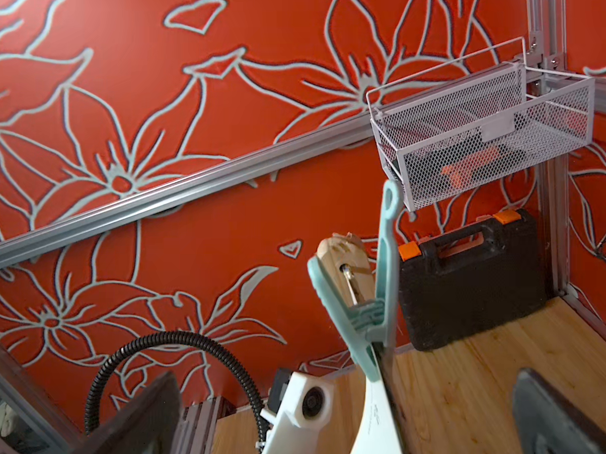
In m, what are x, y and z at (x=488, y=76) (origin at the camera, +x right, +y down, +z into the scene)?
(0.281, -0.213, 0.464)

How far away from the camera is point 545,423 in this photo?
0.250 feet

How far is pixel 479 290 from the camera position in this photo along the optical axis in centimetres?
59.6

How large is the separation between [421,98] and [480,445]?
488 millimetres

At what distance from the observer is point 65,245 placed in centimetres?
61.3

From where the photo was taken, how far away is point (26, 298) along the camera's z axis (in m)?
0.66

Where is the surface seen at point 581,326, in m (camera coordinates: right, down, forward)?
(0.495, 0.165, 0.560)

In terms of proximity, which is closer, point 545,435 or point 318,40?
point 545,435

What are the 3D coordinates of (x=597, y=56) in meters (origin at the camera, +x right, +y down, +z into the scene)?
(0.394, -0.212, 0.389)

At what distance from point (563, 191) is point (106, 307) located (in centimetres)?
83.6

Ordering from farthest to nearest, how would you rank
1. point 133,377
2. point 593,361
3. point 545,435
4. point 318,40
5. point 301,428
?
point 133,377 > point 593,361 > point 318,40 > point 301,428 > point 545,435

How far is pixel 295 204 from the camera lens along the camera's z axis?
0.59 metres

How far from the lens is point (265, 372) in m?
0.76

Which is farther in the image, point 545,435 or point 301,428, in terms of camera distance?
point 301,428

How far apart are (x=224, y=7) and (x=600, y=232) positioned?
65.8 cm

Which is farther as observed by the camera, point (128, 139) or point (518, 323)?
point (518, 323)

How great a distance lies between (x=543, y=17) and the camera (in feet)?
1.41

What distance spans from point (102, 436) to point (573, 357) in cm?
68.3

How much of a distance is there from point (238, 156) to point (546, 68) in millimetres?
492

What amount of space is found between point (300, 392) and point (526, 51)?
546 mm

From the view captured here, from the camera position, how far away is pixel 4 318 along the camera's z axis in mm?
676

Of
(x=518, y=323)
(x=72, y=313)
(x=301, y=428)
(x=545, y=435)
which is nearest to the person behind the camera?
(x=545, y=435)

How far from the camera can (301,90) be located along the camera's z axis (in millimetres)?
503
